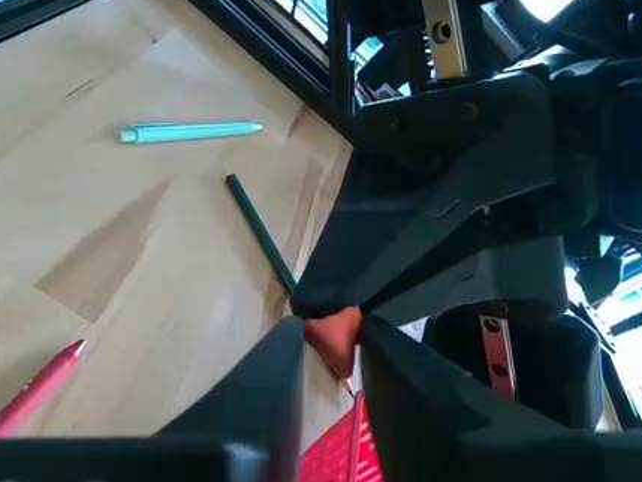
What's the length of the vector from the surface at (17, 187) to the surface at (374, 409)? Approx. 217 millimeters.
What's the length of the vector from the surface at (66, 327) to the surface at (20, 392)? Approx. 36 millimeters.
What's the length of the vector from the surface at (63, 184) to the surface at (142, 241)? Approx. 50 millimeters.
